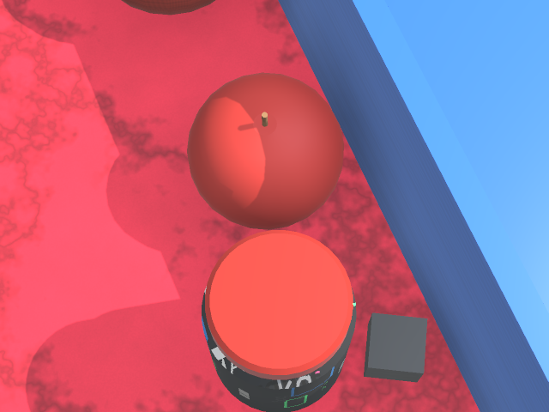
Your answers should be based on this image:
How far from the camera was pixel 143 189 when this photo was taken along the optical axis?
1.739ft

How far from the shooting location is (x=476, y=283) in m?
0.419

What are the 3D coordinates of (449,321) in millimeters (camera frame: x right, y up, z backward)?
(77, -51, -483)

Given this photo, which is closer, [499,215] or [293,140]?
[293,140]

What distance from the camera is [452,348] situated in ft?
1.636

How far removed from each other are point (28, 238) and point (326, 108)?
0.155 metres

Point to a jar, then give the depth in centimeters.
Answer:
[279, 319], 41.2 centimeters

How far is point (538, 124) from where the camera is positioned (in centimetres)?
53.7

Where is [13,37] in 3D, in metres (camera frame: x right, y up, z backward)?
(-0.132, 0.085, -0.555)

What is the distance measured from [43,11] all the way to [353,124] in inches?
6.82

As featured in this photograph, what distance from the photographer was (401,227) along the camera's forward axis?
0.500 m

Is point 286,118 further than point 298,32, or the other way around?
point 298,32

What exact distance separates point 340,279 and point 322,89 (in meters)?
0.153

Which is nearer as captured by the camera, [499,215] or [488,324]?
[488,324]

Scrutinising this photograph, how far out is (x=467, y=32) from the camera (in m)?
0.552

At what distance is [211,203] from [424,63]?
136 mm

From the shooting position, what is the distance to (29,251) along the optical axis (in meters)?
0.520

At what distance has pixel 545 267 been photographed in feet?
1.688
